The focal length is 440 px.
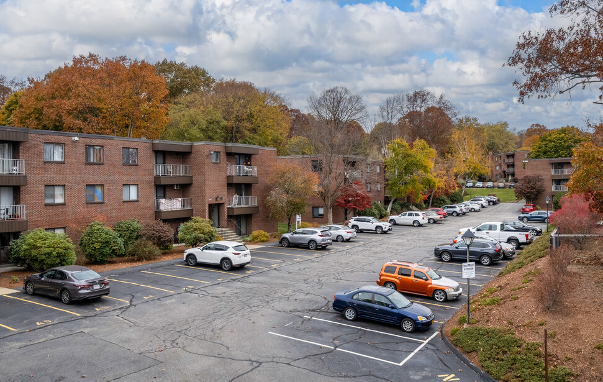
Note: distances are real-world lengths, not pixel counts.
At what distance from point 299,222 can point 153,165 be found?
14138mm

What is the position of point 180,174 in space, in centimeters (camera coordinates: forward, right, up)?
(3433, -938, 125)

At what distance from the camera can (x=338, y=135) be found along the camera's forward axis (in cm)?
4590

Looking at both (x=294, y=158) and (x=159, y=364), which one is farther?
(x=294, y=158)

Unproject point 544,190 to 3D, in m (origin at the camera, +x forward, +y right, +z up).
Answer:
(61.93, 33.49, 0.07)

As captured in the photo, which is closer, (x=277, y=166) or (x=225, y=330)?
(x=225, y=330)

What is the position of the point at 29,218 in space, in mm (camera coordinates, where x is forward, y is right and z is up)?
(25444, -15718, -1616)

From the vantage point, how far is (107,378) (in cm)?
1114

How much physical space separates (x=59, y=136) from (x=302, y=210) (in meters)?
20.4

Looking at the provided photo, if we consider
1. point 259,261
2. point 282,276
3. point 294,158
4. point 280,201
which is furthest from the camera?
point 294,158

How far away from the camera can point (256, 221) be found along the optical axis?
39.8 metres

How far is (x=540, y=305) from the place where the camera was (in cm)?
1486

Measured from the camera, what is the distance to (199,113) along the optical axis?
163ft

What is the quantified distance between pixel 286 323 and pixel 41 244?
14.7 m

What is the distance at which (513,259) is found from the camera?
27.7 metres

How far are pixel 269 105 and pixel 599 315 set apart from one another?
52650 millimetres

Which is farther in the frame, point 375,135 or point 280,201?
point 375,135

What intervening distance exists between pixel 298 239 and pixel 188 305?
15841 mm

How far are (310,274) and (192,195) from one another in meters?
14.9

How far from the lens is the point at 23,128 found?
82.3 feet

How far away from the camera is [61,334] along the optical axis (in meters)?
14.4

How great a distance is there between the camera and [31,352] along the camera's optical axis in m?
12.8

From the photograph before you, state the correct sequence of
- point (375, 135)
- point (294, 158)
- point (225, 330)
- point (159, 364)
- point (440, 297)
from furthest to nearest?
point (375, 135) → point (294, 158) → point (440, 297) → point (225, 330) → point (159, 364)
